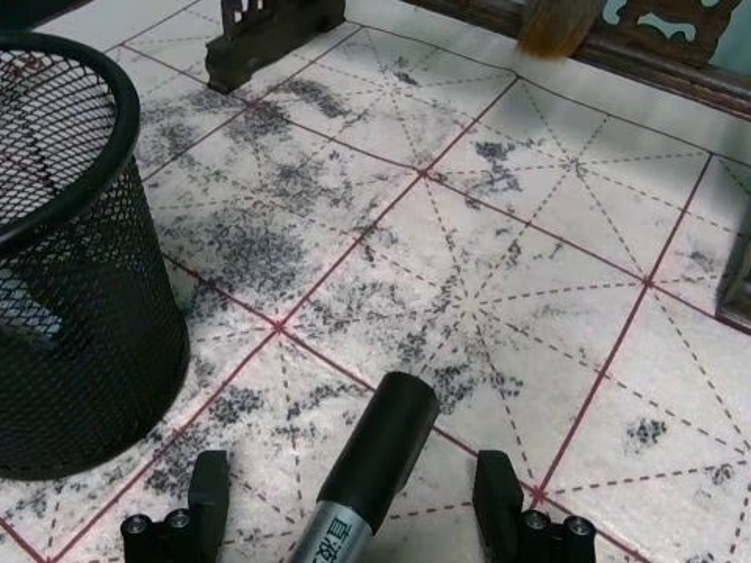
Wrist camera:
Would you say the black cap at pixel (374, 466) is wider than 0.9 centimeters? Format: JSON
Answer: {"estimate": true}
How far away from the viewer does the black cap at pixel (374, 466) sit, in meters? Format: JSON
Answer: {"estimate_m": 0.170}
